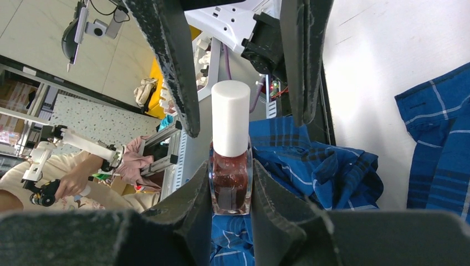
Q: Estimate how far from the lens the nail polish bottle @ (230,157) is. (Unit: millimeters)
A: 108 mm, roughly.
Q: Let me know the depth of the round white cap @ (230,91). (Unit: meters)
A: Roughly 0.09 m.
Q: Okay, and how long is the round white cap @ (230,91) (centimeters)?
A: Somewhere around 3 cm.
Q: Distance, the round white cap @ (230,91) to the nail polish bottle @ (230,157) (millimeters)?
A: Best guess: 32 mm.
